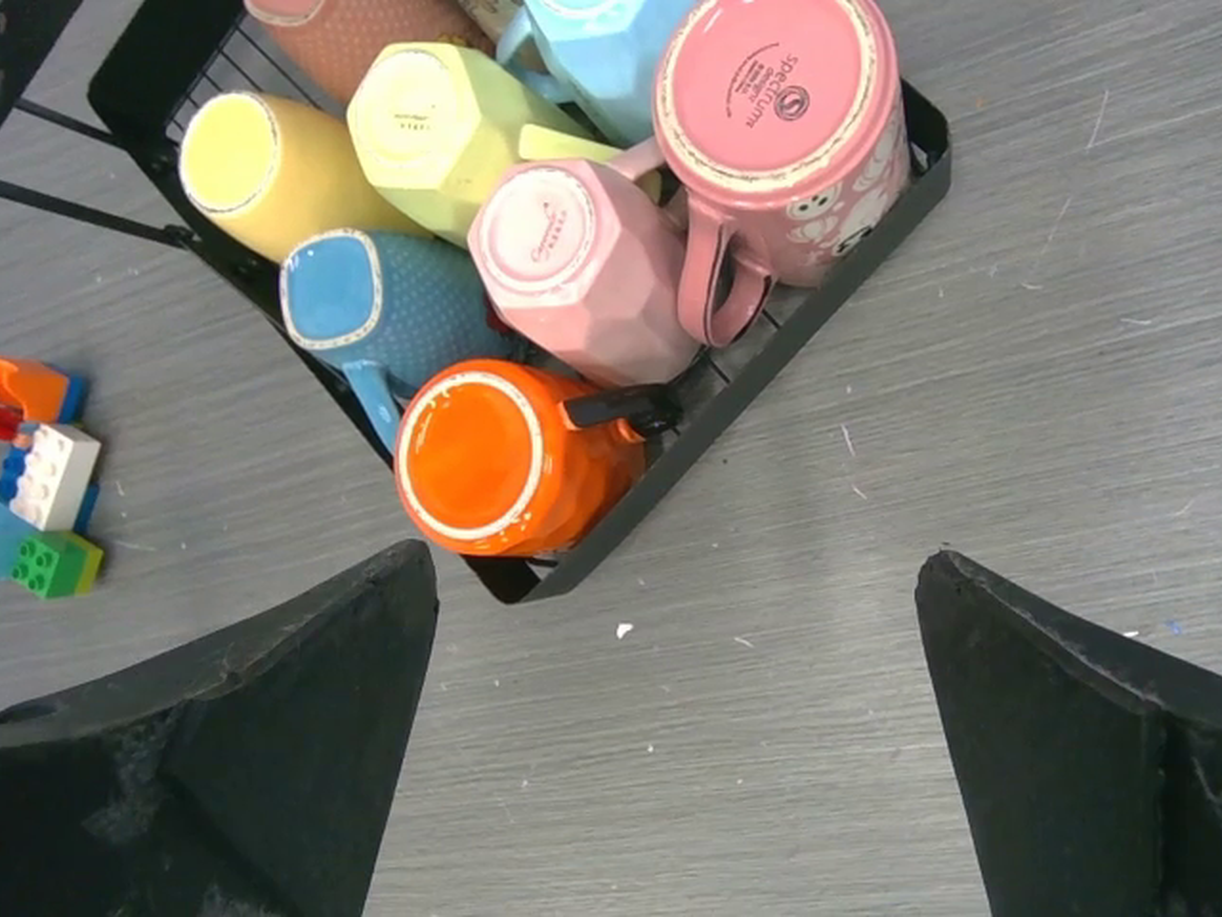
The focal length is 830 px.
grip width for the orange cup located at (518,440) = 11 cm
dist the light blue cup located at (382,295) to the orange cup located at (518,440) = 8 cm
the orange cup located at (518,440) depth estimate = 34 cm
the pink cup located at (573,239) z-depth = 30 cm
